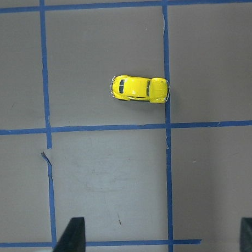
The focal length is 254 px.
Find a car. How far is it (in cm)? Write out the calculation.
Location: (140, 89)
Edge pixels: (111, 87), (169, 91)
Size in the image = √((169 − 111)² + (91 − 87)²) = 58 px
True size ≈ 11.1 cm
Distance from the camera = focal length × true size / size in the image = 254 × 11.1 / 58 = 48.6 cm
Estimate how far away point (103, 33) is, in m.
0.50
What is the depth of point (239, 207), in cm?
51.5
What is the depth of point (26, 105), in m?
0.51
